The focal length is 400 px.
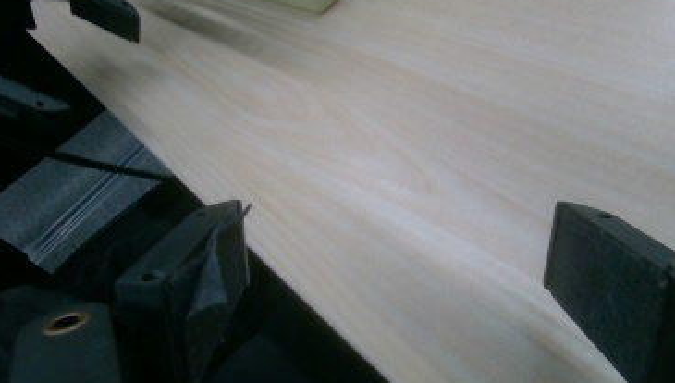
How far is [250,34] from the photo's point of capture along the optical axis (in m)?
0.258

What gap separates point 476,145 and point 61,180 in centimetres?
157.4

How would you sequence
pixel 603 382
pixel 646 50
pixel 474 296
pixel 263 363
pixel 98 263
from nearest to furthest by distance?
pixel 603 382, pixel 474 296, pixel 646 50, pixel 263 363, pixel 98 263

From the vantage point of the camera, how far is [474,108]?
6.62 inches

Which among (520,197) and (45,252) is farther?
(45,252)

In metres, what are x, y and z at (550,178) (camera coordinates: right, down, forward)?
(0.076, -0.005, 0.140)

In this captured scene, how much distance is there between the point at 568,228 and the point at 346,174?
10.0 cm

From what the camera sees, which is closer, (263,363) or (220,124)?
(220,124)

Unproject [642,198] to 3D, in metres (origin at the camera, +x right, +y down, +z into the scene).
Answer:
(0.100, 0.002, 0.125)

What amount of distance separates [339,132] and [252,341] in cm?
16.7

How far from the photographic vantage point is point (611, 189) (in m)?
0.130

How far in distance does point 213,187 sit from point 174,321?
0.138m

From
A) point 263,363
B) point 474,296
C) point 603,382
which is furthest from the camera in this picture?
point 263,363

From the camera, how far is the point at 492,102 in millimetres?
166

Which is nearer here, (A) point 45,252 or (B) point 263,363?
(B) point 263,363

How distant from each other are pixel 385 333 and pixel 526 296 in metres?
0.046

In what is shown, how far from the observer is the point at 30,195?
4.626 feet

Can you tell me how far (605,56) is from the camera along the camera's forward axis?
0.159m

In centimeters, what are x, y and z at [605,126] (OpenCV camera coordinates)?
(9.9, -2.4, 14.3)

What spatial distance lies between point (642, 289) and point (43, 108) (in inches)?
9.73

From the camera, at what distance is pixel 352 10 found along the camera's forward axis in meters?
0.235

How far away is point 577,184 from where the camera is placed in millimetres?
135

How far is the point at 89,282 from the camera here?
1.220ft
